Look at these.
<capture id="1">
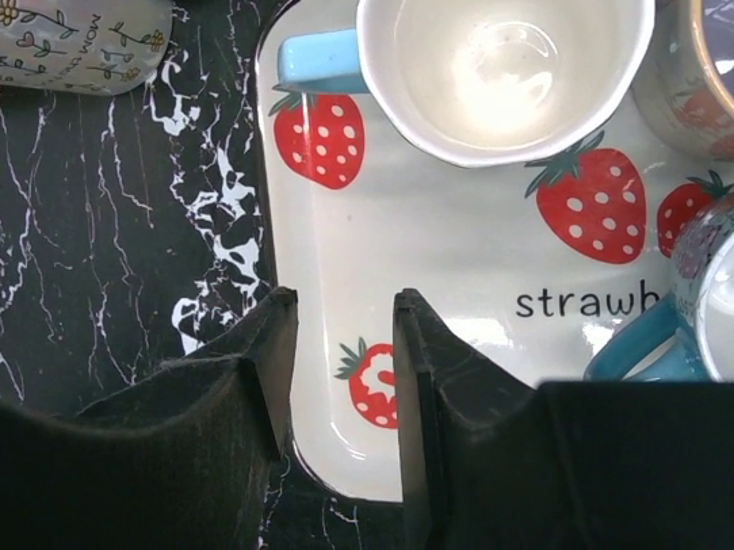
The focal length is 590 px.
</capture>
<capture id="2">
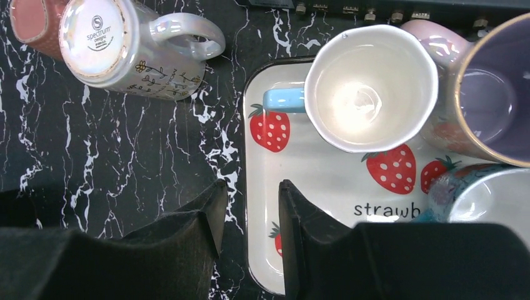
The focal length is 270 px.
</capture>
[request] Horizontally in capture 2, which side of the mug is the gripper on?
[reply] Right
